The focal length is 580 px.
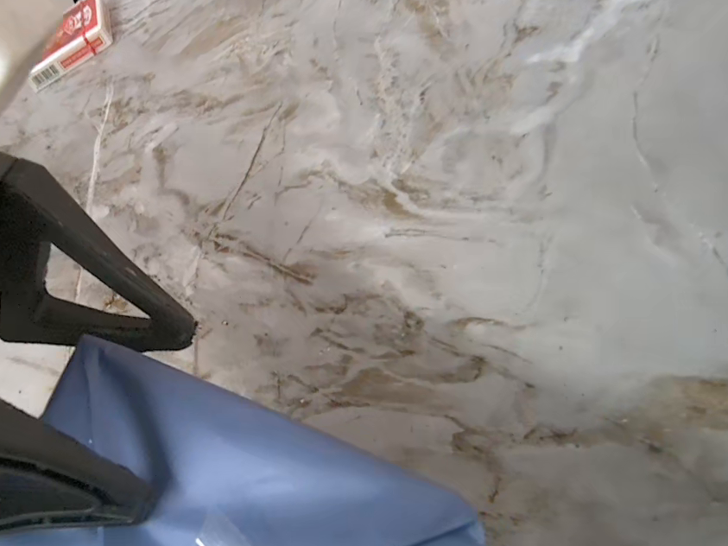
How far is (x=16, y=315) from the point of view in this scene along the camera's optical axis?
0.192 meters

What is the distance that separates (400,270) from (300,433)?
17.9cm

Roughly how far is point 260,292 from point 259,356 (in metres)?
0.039

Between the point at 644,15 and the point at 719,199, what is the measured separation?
4.45 inches

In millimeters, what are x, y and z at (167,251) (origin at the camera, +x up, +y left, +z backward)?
(14, 130, -369)

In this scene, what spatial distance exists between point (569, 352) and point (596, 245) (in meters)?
0.051

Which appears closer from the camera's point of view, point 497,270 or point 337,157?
point 497,270

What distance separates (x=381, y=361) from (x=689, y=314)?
12.3 centimetres

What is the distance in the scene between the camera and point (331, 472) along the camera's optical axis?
143mm

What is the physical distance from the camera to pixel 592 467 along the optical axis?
25.9 centimetres

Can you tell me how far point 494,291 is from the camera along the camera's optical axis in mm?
306

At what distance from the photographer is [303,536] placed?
13.5cm

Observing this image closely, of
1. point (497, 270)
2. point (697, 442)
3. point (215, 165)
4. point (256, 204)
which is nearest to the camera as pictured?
point (697, 442)

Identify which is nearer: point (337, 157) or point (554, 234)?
point (554, 234)

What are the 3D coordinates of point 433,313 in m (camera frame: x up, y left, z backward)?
(-0.020, -0.030, -0.307)

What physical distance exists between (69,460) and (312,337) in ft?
0.625

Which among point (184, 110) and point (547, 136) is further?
point (184, 110)

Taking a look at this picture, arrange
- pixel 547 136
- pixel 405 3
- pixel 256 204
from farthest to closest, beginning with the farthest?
1. pixel 405 3
2. pixel 256 204
3. pixel 547 136

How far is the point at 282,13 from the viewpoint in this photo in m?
0.455

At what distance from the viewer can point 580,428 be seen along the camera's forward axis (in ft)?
0.879

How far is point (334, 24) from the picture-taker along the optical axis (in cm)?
43.2

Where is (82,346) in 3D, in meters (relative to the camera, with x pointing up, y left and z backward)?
(-0.023, 0.092, -0.175)

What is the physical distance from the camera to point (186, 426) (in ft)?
0.511
